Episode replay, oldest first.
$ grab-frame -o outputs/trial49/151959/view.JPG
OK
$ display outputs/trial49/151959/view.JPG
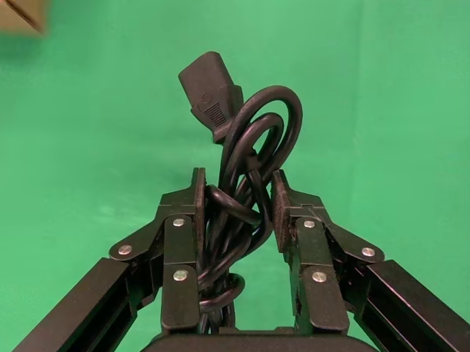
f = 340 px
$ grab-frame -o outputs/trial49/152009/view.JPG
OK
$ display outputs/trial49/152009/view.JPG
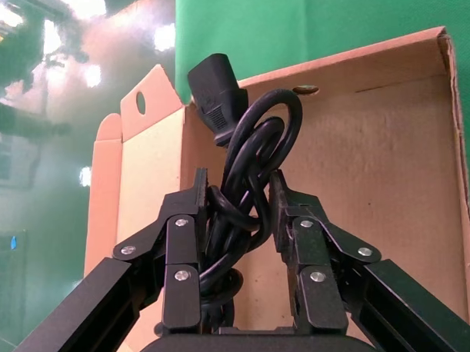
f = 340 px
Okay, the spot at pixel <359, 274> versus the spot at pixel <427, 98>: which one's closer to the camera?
The spot at pixel <359, 274>

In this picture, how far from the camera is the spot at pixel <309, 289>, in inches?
3.6 in

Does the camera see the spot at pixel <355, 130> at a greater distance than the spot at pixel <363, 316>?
Yes

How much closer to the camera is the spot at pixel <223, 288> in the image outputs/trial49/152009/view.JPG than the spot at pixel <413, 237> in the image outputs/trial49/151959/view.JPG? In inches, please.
5.1 in

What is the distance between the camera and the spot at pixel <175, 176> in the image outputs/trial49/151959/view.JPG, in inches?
10.9 in

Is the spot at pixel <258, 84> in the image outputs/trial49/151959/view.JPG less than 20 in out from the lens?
Yes

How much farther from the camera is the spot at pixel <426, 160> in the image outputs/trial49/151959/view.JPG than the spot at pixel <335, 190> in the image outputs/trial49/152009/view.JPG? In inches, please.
1.8 in

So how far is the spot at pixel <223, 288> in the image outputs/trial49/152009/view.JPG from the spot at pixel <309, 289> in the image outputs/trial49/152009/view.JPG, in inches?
3.1 in

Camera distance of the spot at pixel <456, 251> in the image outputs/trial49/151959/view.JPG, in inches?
11.6 in

